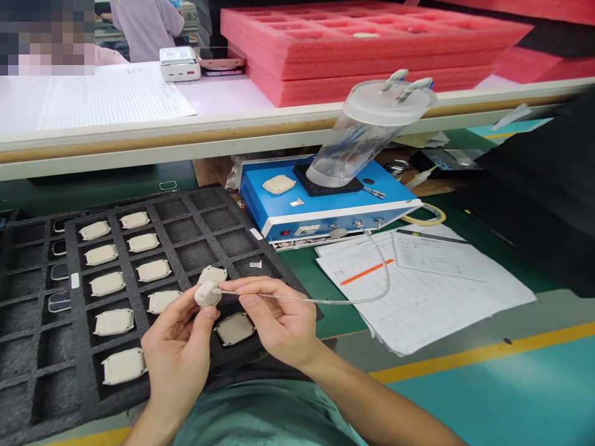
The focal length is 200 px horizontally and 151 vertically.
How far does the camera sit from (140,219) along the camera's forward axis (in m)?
0.30

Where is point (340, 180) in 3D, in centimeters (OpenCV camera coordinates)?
(6.1, -8.7, 35.5)

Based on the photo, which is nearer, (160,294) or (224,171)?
(160,294)

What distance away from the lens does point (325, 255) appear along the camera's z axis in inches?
16.98

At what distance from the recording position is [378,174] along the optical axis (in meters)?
0.43

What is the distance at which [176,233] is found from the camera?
12.48 inches

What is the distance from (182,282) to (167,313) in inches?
3.36

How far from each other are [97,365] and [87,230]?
0.26 metres

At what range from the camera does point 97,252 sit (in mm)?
238

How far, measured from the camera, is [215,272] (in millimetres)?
273

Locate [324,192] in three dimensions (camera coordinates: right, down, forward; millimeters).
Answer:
(40, -65, 361)

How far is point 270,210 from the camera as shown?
0.32 m

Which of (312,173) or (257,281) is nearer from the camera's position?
(257,281)

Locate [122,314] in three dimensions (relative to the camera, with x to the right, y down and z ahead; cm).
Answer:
(-22.6, 16.8, 20.6)

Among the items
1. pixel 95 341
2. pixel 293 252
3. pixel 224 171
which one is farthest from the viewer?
pixel 224 171

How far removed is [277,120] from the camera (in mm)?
272

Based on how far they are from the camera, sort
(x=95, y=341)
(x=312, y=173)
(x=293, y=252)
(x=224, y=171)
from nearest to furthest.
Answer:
1. (x=95, y=341)
2. (x=312, y=173)
3. (x=293, y=252)
4. (x=224, y=171)

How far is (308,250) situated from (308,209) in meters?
0.14

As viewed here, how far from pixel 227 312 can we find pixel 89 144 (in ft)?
1.12

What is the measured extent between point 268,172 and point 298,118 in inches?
4.56

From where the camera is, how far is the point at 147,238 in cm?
28.1

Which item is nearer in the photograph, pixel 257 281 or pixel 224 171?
pixel 257 281

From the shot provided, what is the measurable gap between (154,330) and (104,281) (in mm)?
154
